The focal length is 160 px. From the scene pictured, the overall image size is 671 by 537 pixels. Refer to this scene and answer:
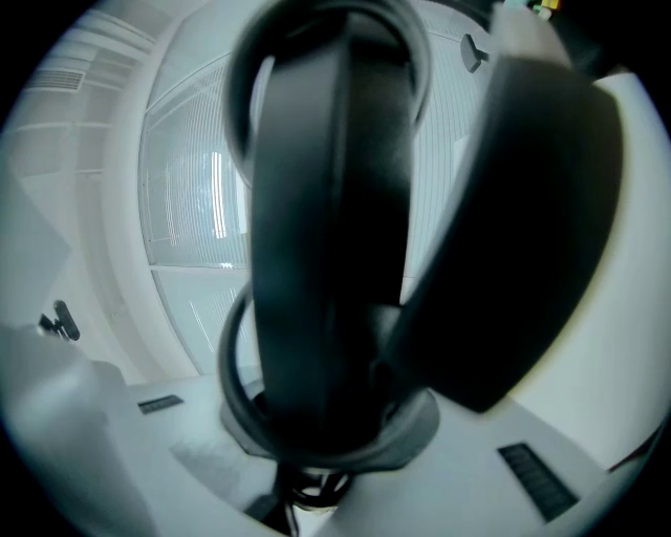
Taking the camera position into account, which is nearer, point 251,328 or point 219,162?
point 219,162

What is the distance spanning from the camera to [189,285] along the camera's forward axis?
67.5 centimetres

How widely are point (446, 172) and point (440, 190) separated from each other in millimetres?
61

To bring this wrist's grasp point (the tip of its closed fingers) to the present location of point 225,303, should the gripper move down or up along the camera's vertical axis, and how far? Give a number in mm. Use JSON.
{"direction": "down", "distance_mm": 107}

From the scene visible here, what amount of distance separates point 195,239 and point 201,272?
0.520ft

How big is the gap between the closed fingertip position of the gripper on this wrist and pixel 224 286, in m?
0.735

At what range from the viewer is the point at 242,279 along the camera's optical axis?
610mm

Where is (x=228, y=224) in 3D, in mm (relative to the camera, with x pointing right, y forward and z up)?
(-423, 534, 179)

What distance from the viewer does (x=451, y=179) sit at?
39.3 cm

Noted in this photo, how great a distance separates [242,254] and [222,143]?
17.41 inches

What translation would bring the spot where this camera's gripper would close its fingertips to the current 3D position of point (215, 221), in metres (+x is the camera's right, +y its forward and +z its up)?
(-0.483, 0.428, 0.251)

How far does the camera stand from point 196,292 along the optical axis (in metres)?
0.681

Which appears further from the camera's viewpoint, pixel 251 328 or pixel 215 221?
pixel 251 328

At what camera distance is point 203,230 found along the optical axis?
1.814ft

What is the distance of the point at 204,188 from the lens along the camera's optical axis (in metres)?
0.487

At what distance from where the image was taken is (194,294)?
68.9cm

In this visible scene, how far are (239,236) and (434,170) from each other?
28.07 inches

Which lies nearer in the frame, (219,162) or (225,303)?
(219,162)

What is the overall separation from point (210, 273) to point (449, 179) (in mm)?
1013

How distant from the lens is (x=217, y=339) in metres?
0.786

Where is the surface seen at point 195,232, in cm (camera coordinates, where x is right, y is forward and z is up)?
(-63.2, 56.1, 17.3)

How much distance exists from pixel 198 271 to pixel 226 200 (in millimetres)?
393

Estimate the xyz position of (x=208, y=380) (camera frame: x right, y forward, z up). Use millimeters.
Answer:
(-1153, 1014, -982)

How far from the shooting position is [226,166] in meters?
0.451
